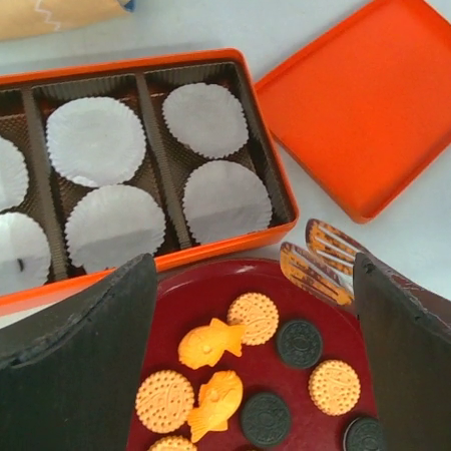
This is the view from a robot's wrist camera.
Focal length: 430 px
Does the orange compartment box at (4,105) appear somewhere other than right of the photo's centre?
yes
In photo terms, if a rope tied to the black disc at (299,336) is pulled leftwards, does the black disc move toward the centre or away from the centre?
toward the centre
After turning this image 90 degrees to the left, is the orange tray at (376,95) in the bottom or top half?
top
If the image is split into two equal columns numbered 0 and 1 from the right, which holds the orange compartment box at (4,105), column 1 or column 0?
column 1
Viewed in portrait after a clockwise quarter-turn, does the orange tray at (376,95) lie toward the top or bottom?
bottom
